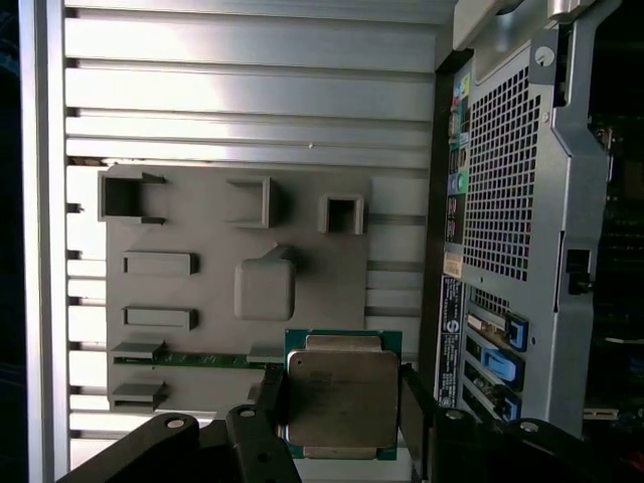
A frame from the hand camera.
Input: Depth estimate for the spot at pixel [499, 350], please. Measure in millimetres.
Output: ~217 mm.
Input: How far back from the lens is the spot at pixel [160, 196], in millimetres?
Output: ~329 mm.
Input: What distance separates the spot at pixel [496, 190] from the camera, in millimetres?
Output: ~237 mm.
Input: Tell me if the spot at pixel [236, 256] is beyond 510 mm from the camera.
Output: Nope.
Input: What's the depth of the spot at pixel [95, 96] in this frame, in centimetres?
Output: ~32.8 cm.
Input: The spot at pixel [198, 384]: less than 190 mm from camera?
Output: Nope.
